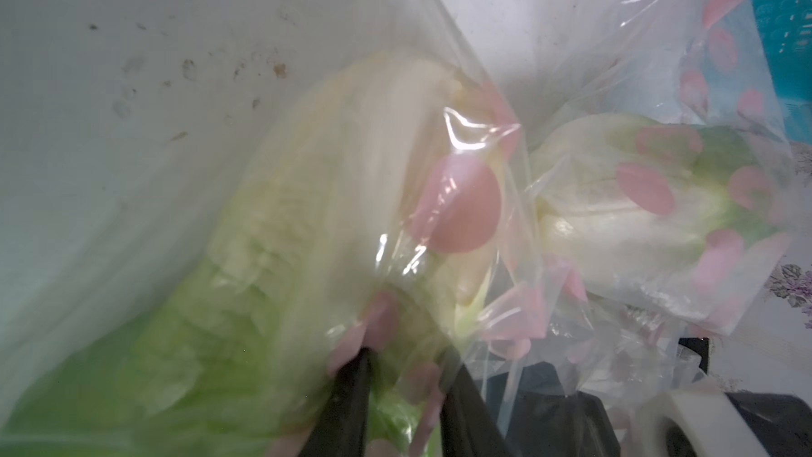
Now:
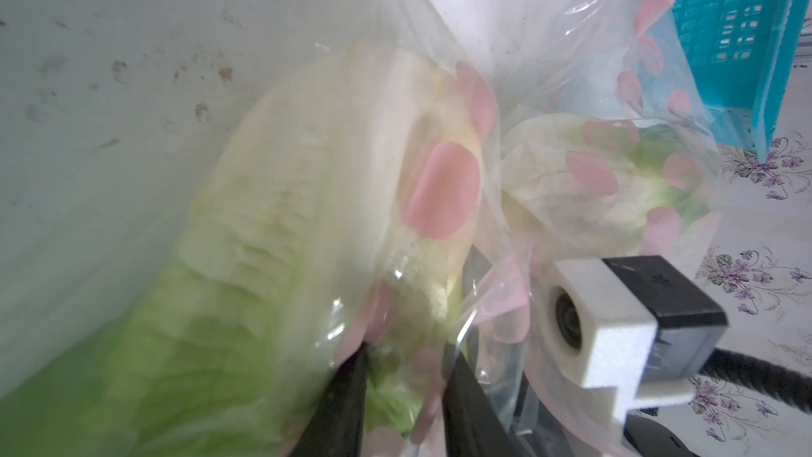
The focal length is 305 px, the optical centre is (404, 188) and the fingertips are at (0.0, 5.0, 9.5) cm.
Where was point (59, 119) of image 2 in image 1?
[138, 114]
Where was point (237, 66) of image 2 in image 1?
[290, 63]
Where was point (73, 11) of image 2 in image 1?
[151, 13]
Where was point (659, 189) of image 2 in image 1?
[722, 205]
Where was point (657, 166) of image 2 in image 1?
[721, 179]
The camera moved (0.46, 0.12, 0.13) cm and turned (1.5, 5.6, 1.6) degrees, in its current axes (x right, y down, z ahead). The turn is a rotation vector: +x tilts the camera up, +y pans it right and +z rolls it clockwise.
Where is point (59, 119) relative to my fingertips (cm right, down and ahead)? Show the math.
Same point in image 1: (138, 114)
Lens distortion: small
Without the rotation = (138, 114) rotated by (-1.5, -5.6, -1.6) degrees = (80, 124)
Disparity in x = 80 - 59 = 21 px
Pixels from centre = 80 - 404 = -324 px
Depth = (focal length * move right - pixels from centre * move ahead) / disparity = (305 * 0.46 - (-324) * 0.13) / 21 = (140.3 - (-42.12)) / 21 = 182.42 / 21 = 8.7 cm
Right of the camera ≈ -9.9 cm
Down from the camera ≈ -1.8 cm
From the fingertips = (right, down, depth) - fingertips = (-9.9, -1.8, 8.7) - (0.0, 5.0, 9.5) = (-9.9, -6.8, -0.8) cm
Between the fingers? no
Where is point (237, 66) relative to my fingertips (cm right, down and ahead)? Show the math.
Same point in image 1: (290, 63)
Lens distortion: small
Without the rotation = (290, 63) rotated by (-1.5, -5.6, -1.6) degrees = (253, 71)
Disparity in x = 253 - 237 = 16 px
Pixels from centre = 253 - 404 = -151 px
Depth = (focal length * move right - pixels from centre * move ahead) / disparity = (305 * 0.46 - (-151) * 0.13) / 16 = (140.3 - (-19.63)) / 16 = 159.93 / 16 = 10.0 cm
Right of the camera ≈ -5.5 cm
Down from the camera ≈ -3.7 cm
From the fingertips = (right, down, depth) - fingertips = (-5.5, -3.7, 10.0) - (0.0, 5.0, 9.5) = (-5.5, -8.7, 0.5) cm
Between the fingers? no
